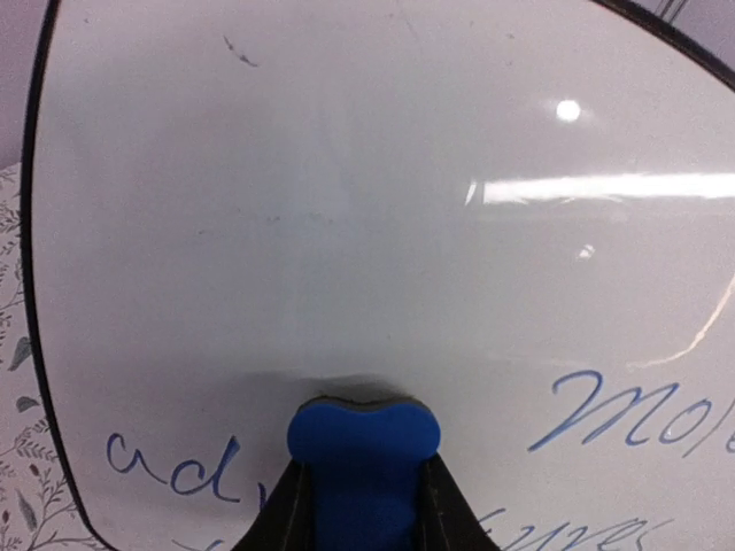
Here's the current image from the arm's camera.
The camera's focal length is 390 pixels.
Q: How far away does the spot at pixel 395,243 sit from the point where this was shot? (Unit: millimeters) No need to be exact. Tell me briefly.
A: 87 mm or so.
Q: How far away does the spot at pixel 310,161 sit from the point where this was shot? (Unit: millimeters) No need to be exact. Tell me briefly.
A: 83 mm or so.
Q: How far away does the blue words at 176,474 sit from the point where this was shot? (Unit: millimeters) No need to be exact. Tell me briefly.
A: 114 mm or so.
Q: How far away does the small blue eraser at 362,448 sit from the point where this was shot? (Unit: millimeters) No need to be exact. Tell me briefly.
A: 83 mm or so.
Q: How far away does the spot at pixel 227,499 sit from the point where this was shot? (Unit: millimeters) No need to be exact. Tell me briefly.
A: 116 mm or so.
